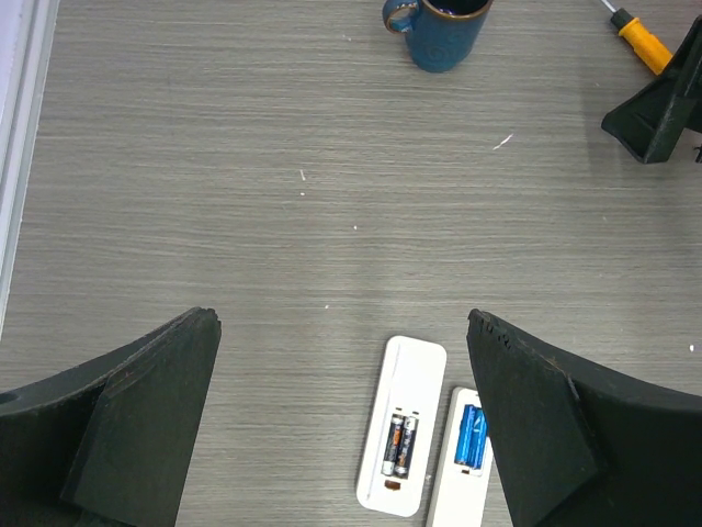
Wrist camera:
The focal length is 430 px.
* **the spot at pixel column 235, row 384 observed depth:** 13.8 inches
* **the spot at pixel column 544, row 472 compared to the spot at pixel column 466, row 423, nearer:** the spot at pixel column 544, row 472
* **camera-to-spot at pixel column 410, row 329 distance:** 14.2 inches
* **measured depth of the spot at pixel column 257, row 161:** 15.2 inches
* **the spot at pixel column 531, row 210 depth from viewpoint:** 15.1 inches
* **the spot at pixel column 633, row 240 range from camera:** 15.0 inches
